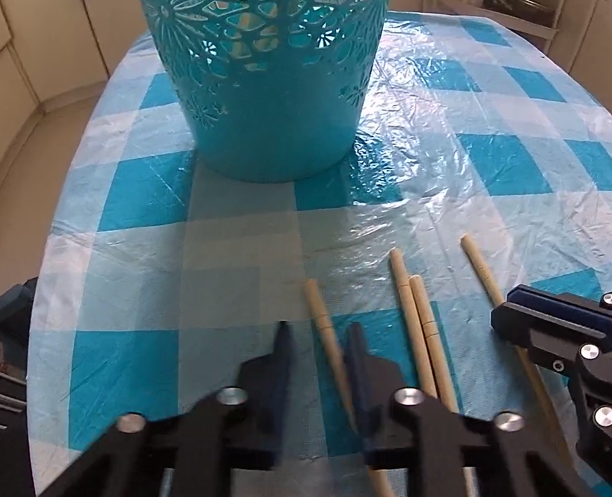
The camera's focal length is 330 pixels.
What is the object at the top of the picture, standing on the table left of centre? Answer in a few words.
A teal cut-out container
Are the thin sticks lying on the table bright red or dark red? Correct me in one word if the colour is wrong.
Tan
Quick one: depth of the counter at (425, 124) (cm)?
Approximately 20.4 centimeters.
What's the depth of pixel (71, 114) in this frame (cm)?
Approximately 97.5 centimeters.
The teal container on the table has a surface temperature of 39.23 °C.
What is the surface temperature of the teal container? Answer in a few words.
39.23 °C
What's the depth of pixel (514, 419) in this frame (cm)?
Approximately 6.4 centimeters.
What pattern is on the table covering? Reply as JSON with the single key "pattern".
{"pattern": "checked"}
